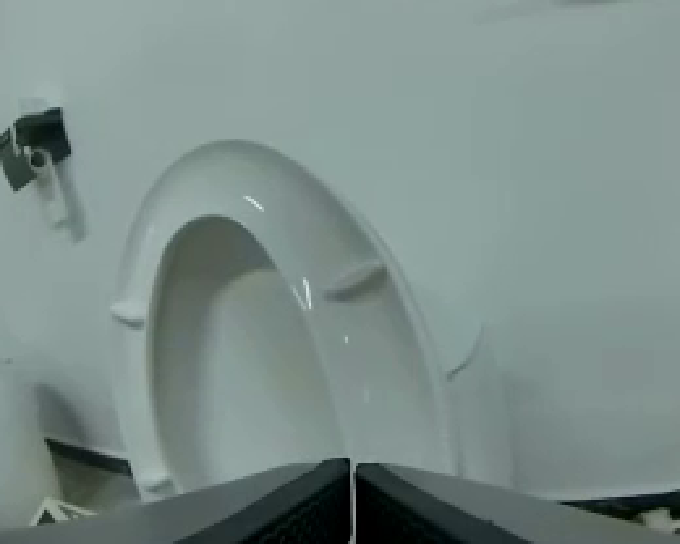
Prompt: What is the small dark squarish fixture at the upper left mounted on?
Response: The wall

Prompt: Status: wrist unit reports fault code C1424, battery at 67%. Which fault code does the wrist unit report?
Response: The wrist unit reports fault code C1424.

Prompt: How far is point <6, 323> from the loose seat at pixel <273, 328>? Measure in millimeters.
Response: around 1442 millimetres

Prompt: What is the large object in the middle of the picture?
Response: A raised toilet seat

Prompt: How far away does the loose seat at pixel <273, 328> sit from the point where this was shot? Measure in millimeters.
Response: around 349 millimetres

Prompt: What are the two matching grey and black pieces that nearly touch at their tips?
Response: Gripper fingers

